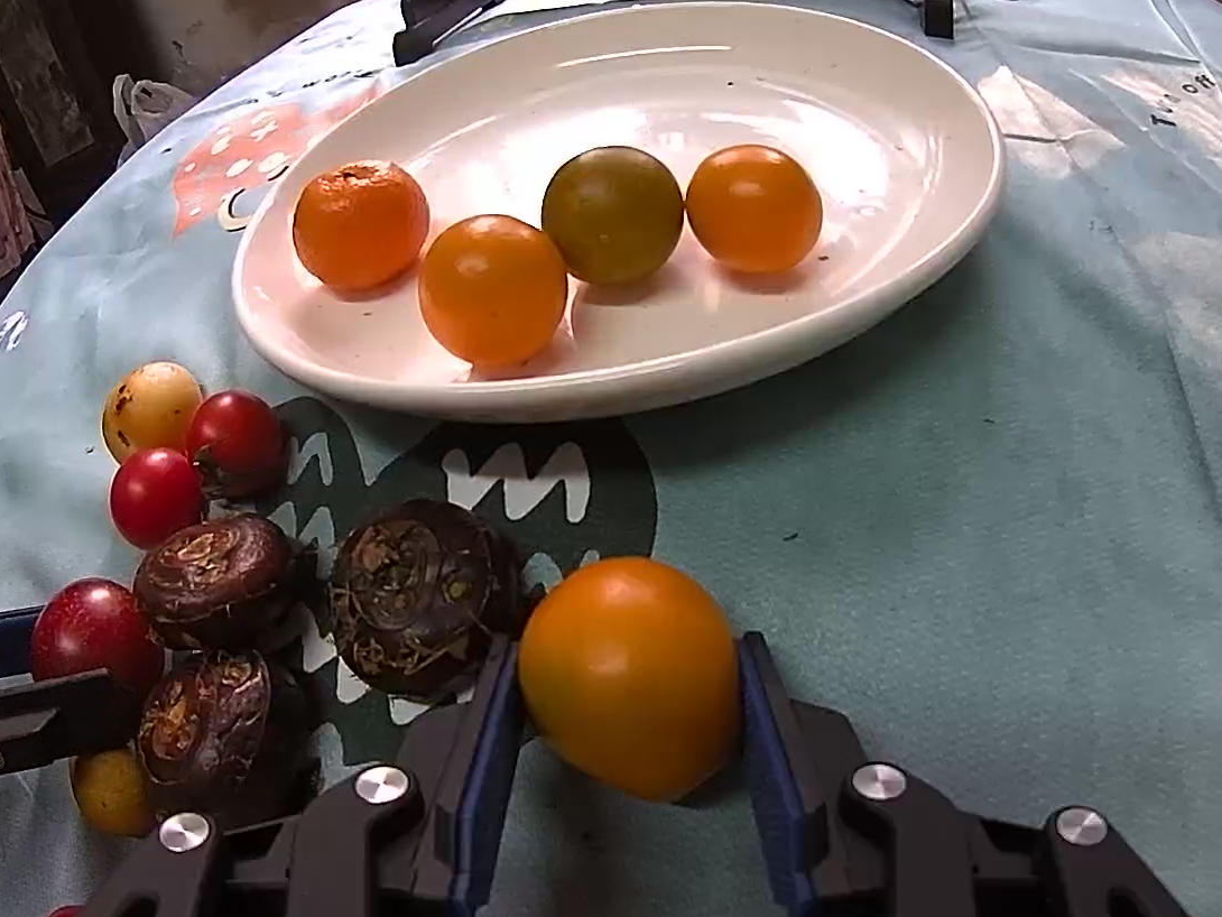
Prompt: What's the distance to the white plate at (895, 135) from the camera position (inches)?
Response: Estimated at 8.4 in.

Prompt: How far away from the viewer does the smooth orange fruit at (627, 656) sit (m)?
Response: 0.101 m.

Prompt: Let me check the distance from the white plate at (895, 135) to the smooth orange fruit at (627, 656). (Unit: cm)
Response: My estimate is 20.9 cm.

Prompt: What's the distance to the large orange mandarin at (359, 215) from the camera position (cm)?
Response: That's 18.7 cm.

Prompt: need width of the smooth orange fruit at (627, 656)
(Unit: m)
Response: Maybe 0.040 m.

